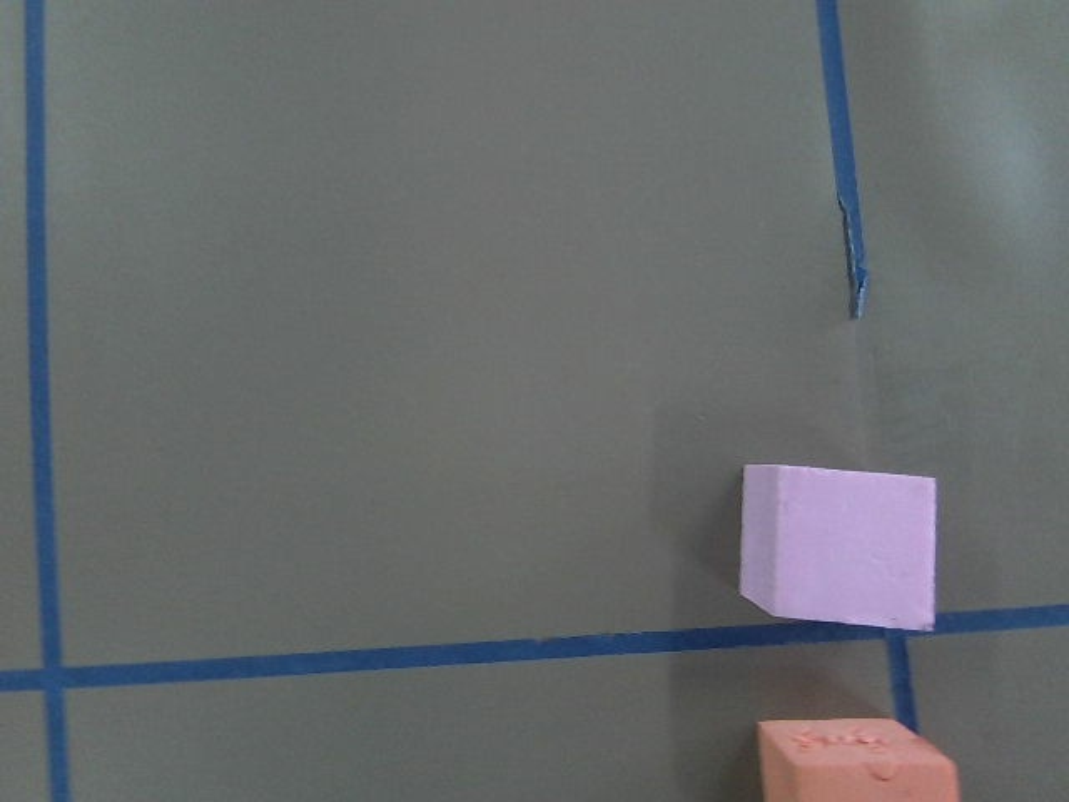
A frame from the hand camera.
Question: In this photo, would you say the orange block @ (841,759) is down or up from the pink block @ (837,542)?
(1) up
(2) down
Answer: (2)

Question: Is the pink block @ (837,542) too wide for the jaws at an opening of 4.2 centimeters?
(1) No
(2) Yes
Answer: (2)

Question: which direction does the pink block @ (837,542) have to move sideways to be centered in the pic?
(1) right
(2) left
Answer: (2)

